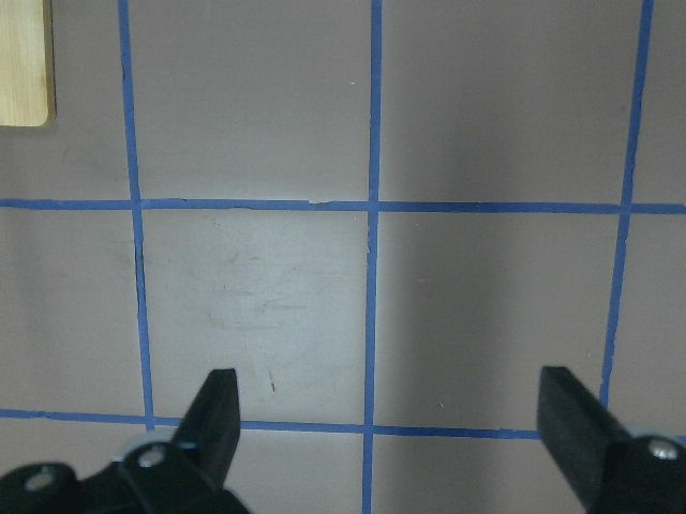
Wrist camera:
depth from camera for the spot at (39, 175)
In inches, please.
19.9 inches
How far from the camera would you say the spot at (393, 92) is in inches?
18.5 inches
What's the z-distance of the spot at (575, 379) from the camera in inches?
5.2 inches
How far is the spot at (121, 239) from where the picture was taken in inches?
20.2 inches
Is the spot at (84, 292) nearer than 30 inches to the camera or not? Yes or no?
yes
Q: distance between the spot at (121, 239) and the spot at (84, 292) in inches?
2.9 inches
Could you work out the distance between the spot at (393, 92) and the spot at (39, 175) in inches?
14.4 inches
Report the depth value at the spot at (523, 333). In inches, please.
20.0 inches
